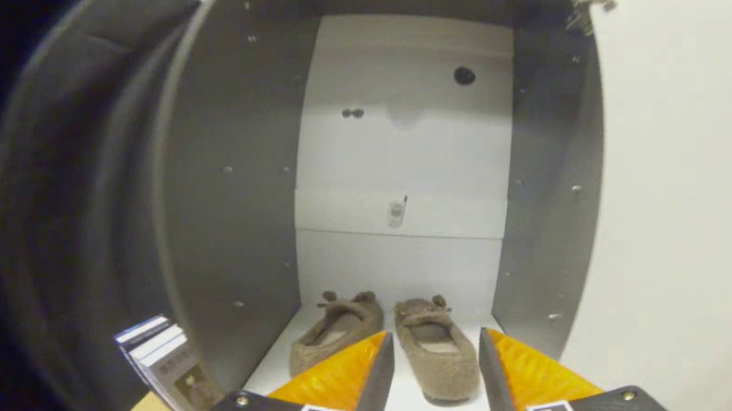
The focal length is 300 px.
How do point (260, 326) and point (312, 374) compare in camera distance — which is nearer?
point (312, 374)

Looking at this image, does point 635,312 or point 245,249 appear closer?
point 635,312

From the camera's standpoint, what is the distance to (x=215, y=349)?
230 mm

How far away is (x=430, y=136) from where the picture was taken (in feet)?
1.500

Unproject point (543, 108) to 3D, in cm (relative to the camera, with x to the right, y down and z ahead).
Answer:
(21.5, -14.6, 31.5)

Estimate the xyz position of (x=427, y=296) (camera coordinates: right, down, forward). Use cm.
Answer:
(9.7, 17.5, 47.8)

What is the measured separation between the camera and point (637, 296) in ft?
0.441

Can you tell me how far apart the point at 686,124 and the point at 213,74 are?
347 millimetres

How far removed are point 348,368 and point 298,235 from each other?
39.3 centimetres

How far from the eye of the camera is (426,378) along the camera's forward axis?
0.248m

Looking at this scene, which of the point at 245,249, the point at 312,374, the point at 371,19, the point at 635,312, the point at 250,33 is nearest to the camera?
the point at 312,374

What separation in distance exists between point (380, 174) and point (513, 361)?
0.394 metres

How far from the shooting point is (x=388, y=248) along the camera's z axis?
47.4cm

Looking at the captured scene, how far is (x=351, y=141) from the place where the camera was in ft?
1.539

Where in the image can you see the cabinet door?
[717, 194]

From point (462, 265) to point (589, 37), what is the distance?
0.416 metres

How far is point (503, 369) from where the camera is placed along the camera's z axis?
3.59 inches

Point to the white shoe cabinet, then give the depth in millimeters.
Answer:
(238, 176), 300 millimeters

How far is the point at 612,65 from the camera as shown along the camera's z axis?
159 mm
